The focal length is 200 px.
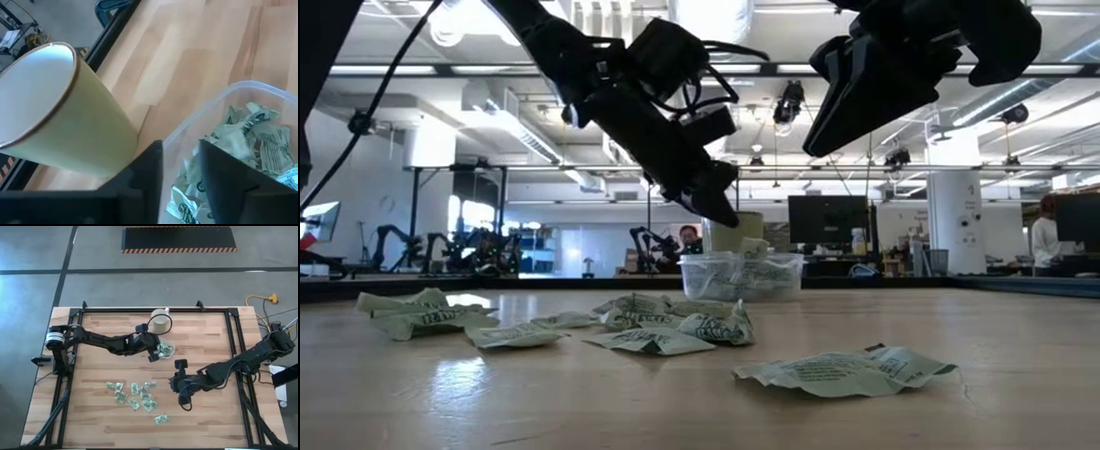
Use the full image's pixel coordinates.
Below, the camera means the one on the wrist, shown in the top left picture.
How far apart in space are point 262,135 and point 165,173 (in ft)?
0.31

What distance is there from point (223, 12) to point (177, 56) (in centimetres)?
9.8

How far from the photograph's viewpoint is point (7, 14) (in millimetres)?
2654

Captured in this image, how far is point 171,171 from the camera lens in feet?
0.63

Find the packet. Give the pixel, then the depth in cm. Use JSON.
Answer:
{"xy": [179, 198], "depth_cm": 16.7}

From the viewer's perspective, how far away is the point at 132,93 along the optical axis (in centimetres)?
27.7

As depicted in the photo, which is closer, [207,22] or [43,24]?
[207,22]

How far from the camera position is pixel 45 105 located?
13.4 centimetres

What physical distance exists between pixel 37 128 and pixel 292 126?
20.4 centimetres

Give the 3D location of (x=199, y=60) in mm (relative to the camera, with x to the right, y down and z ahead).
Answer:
(66, -68, 260)

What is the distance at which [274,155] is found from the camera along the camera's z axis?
0.15m

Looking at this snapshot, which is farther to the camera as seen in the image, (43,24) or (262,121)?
(43,24)

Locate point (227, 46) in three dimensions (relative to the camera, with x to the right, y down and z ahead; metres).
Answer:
(0.101, -0.084, 0.252)

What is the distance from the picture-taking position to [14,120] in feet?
0.46

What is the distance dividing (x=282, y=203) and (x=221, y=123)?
14.1 cm

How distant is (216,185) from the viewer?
3.05 inches

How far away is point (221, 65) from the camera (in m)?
0.24

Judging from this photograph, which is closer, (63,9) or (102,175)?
(102,175)
